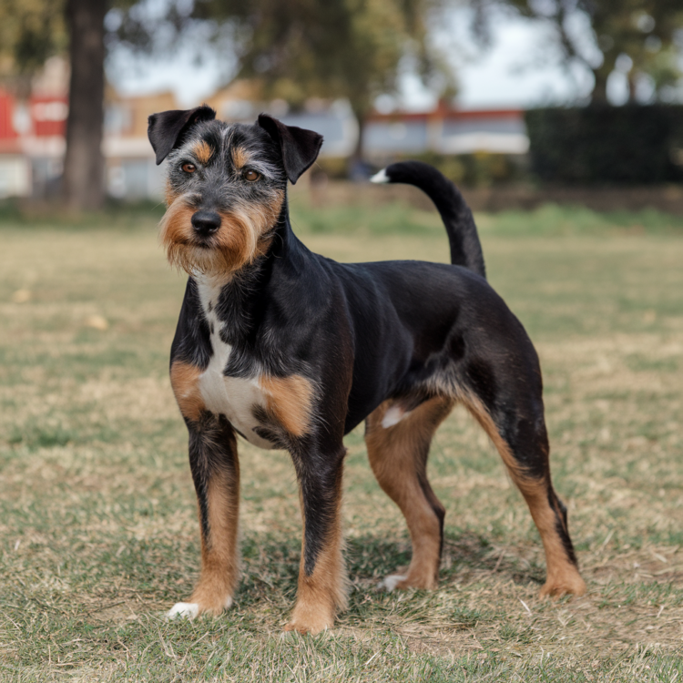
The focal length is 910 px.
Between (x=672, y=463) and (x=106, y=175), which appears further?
(x=106, y=175)

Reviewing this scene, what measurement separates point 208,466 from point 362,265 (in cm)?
113

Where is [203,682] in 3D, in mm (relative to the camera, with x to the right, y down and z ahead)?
(-459, 1135, 3020)

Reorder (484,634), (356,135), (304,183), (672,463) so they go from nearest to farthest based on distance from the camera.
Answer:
(484,634)
(672,463)
(304,183)
(356,135)

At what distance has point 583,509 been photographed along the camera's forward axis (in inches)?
202

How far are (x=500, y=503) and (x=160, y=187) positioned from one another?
9.12 feet

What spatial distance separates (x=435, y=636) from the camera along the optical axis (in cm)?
356

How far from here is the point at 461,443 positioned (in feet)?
21.2

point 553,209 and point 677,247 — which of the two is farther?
point 553,209

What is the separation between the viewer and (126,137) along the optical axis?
258ft

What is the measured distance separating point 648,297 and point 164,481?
989 centimetres

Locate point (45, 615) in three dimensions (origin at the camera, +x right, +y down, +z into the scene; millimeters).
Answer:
(-1161, 1072, 3555)

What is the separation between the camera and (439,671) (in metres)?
3.12

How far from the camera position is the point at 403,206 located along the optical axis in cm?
2867

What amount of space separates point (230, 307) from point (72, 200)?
25.2 m

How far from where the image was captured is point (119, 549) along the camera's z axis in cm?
434

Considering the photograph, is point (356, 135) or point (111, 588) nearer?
point (111, 588)

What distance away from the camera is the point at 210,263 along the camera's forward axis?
337 centimetres

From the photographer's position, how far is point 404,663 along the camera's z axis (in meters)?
3.20

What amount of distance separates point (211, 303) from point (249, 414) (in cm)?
45

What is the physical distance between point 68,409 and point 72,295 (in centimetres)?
619

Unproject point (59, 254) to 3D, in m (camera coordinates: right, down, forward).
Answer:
(-5.59, -1.72, 18.00)

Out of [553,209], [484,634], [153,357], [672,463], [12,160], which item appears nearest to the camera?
[484,634]
